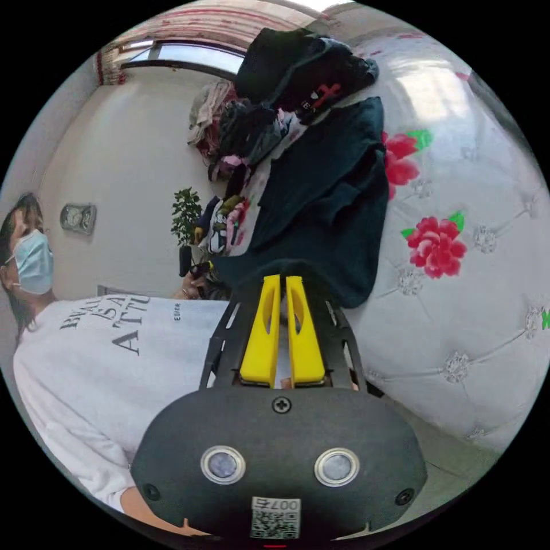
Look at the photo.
The range from the camera to the spot at x=273, y=137 is 0.74 meters.
Judging by eye, the spot at x=305, y=195 is 0.41 meters from the camera.
Looking through the camera, the spot at x=317, y=231 is about 0.36 meters away.
